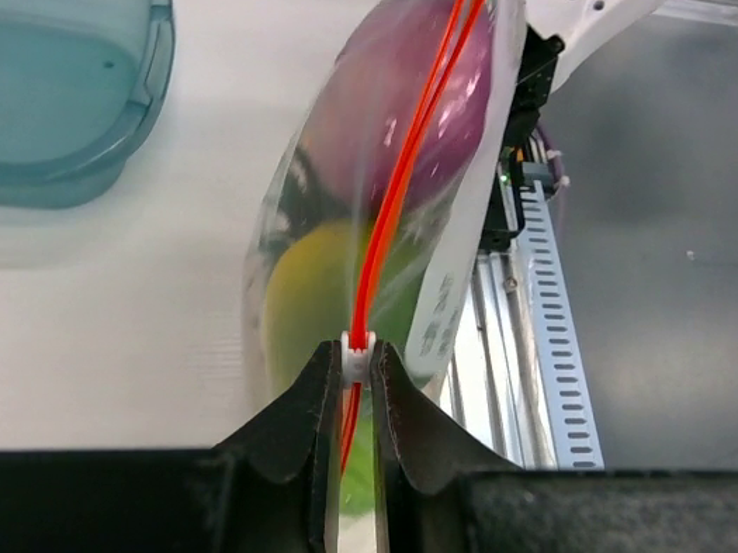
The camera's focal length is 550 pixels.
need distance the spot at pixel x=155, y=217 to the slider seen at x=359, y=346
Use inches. Going straight from the spot at pixel x=155, y=217 to the slider seen at x=359, y=346 covers 13.6 in.
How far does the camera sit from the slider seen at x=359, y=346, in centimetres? From where the picture was taken, the slider seen at x=359, y=346 is about 13.9 cm away.
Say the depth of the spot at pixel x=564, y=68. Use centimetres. Measured from the camera, the spot at pixel x=564, y=68 is 40.7 cm away.
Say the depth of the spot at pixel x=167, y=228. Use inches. The distance from the camera to the spot at pixel x=167, y=228 is 17.0 in.
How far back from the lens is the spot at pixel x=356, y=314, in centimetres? From where the picture was taken, the spot at pixel x=356, y=314 is about 14.2 cm away.
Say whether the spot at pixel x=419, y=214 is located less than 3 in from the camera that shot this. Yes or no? No
